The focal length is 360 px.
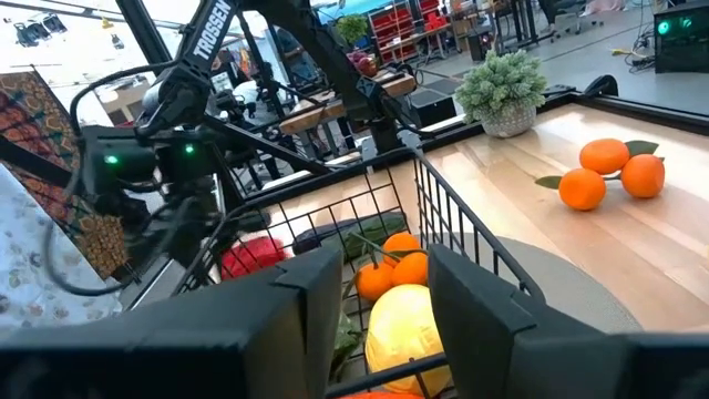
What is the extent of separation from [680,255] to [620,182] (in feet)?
0.38

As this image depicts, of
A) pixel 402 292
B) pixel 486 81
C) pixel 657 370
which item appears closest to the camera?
pixel 657 370

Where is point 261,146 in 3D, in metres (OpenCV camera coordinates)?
(-0.203, -0.114, 0.778)

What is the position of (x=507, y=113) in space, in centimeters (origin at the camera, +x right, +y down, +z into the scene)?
(27.3, -15.1, 62.2)

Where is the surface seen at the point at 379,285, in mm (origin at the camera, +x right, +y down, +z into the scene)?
(24, 83, 337)

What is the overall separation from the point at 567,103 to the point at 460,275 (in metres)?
0.79

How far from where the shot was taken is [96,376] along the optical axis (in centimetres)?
3.3

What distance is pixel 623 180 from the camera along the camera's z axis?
0.37 meters

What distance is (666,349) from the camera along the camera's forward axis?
3.2 cm

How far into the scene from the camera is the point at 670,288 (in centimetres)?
25.4

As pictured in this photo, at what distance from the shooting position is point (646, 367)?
0.03m

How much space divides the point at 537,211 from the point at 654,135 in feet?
0.75

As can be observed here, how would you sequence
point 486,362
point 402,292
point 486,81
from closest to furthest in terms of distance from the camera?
point 486,362 → point 402,292 → point 486,81

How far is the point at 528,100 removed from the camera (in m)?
0.61

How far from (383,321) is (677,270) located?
234 mm

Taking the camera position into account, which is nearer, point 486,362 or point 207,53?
point 486,362

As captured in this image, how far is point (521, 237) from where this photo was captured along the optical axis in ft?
1.23

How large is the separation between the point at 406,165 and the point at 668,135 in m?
0.41

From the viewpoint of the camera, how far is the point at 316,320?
0.198 ft

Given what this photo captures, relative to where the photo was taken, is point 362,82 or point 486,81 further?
point 362,82

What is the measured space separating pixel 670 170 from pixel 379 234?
339 millimetres

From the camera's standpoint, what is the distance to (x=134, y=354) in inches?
1.28

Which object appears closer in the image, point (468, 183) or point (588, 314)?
point (588, 314)
